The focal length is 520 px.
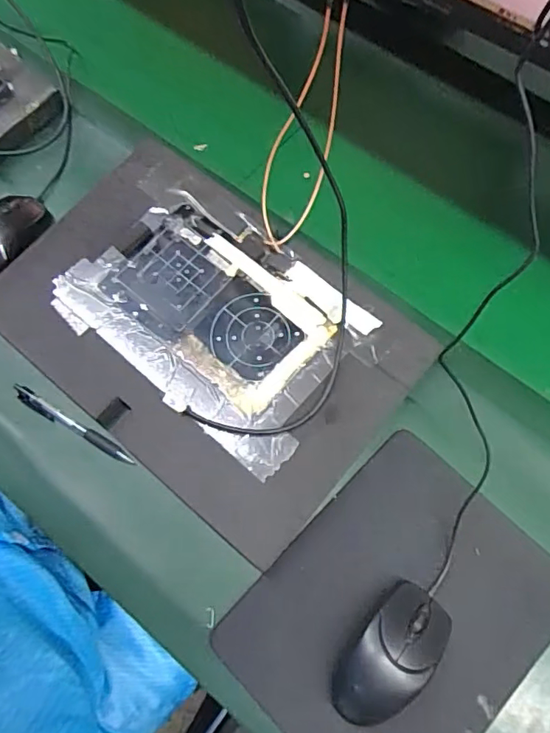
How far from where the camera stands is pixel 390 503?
0.465 metres

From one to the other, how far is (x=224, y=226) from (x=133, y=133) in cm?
16.8

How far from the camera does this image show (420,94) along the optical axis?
26.51 inches

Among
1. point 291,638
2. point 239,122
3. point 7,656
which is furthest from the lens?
point 239,122

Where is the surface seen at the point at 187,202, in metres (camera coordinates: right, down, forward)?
(-0.090, -0.169, 0.539)

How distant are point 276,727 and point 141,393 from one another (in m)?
0.298

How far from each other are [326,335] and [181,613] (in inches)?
10.85

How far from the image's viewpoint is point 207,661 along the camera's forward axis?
1.420ft

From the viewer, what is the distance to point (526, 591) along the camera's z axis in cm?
44.3

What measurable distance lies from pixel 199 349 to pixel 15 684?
0.285m

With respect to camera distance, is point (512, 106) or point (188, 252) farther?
point (512, 106)

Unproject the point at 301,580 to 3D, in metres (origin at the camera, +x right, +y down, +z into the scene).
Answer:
(0.023, 0.184, 0.450)

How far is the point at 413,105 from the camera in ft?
2.235

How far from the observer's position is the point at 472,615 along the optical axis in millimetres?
441

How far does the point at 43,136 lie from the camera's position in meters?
0.579

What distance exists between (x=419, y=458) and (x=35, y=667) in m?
0.338

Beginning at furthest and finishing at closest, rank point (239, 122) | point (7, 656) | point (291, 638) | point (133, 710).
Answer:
point (239, 122)
point (133, 710)
point (291, 638)
point (7, 656)

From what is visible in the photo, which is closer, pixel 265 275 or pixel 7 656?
pixel 7 656

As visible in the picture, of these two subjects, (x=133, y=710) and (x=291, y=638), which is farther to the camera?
(x=133, y=710)

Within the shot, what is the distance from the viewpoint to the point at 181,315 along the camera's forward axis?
1.645ft

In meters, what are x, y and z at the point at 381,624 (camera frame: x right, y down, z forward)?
(0.085, 0.205, 0.416)

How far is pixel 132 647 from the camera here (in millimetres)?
570

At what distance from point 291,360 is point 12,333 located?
10.68 inches
